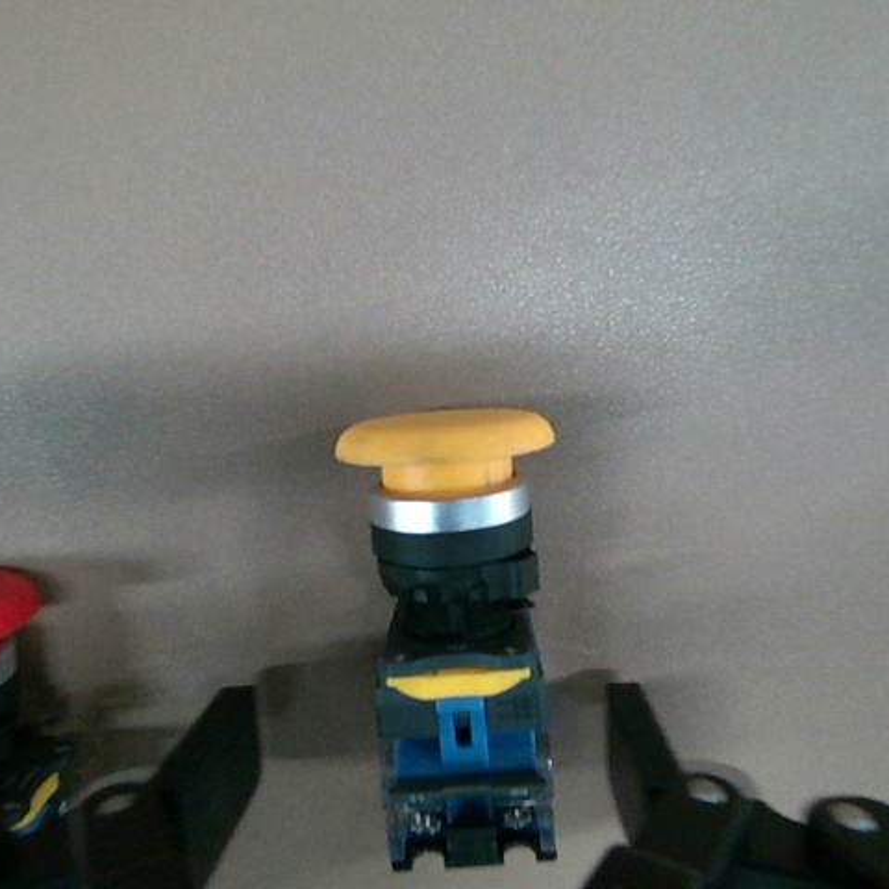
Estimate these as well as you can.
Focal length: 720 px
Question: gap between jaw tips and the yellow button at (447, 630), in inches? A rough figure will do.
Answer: Close to 2 in.

